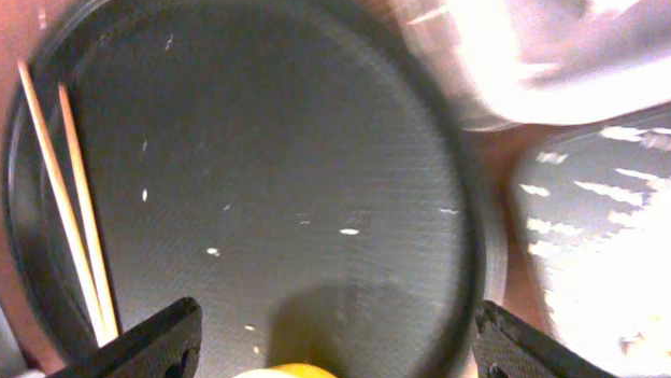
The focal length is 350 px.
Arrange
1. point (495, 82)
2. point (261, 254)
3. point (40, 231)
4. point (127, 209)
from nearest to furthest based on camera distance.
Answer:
point (495, 82) → point (261, 254) → point (127, 209) → point (40, 231)

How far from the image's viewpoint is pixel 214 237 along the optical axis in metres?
0.25

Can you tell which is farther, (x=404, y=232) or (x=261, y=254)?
(x=261, y=254)

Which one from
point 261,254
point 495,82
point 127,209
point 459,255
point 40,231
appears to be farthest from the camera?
point 40,231

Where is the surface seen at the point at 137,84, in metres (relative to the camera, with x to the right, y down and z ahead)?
(-0.140, -0.073, 0.244)

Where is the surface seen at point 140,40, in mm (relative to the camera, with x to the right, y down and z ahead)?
(-134, -102, 237)

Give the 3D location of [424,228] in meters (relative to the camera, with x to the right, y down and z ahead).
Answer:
(0.054, 0.024, 0.212)

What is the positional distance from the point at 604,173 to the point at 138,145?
0.30 metres

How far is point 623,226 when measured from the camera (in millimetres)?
188

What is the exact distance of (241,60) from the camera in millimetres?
222

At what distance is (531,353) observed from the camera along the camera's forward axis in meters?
0.07

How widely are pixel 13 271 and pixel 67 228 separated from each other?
0.308 feet

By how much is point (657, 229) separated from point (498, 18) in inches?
5.50

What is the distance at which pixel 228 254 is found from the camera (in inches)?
9.85

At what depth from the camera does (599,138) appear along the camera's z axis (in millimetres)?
183

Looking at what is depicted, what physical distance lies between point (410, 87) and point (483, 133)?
49 millimetres

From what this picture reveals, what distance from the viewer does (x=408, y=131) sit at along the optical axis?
0.20 metres

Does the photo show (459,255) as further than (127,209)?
No

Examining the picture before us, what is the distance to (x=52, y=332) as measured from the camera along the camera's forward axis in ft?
0.95

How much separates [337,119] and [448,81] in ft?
0.22

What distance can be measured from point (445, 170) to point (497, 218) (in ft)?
0.13

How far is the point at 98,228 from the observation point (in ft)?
0.91

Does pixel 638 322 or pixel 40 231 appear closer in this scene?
pixel 638 322
